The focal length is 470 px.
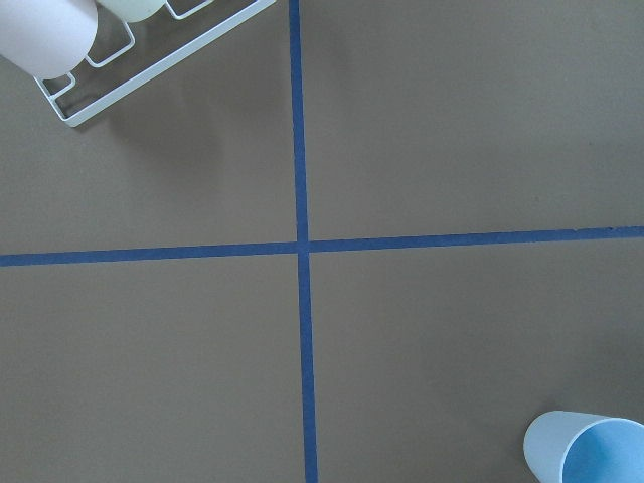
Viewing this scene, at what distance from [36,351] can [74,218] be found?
0.379 feet

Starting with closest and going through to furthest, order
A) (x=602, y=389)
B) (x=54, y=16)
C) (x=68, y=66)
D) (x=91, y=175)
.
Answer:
1. (x=54, y=16)
2. (x=68, y=66)
3. (x=602, y=389)
4. (x=91, y=175)

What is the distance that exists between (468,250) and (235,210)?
0.203 m

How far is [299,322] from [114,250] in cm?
17.1

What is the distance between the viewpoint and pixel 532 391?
0.380m

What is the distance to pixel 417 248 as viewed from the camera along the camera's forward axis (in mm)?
400

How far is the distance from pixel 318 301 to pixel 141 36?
29.1 centimetres

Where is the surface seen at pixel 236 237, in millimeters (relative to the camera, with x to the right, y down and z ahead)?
(-74, -5, 403)

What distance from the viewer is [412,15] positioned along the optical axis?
43.6 centimetres

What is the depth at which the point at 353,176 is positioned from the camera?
1.348ft

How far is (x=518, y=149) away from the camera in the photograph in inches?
16.27

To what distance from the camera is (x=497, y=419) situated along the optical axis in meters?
0.377

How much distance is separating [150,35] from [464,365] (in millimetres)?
402

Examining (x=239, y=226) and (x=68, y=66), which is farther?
(x=239, y=226)

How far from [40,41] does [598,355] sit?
480mm

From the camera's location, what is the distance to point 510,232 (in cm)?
40.1

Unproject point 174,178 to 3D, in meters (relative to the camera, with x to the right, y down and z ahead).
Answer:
(-0.130, -0.058, 0.412)

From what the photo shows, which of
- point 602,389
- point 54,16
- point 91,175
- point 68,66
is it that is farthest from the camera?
point 91,175

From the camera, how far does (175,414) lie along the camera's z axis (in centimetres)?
38.0

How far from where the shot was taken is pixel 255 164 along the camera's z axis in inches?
16.28

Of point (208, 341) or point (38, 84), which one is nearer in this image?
point (208, 341)

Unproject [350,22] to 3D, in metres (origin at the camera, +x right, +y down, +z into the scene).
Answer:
(0.026, -0.206, 0.435)
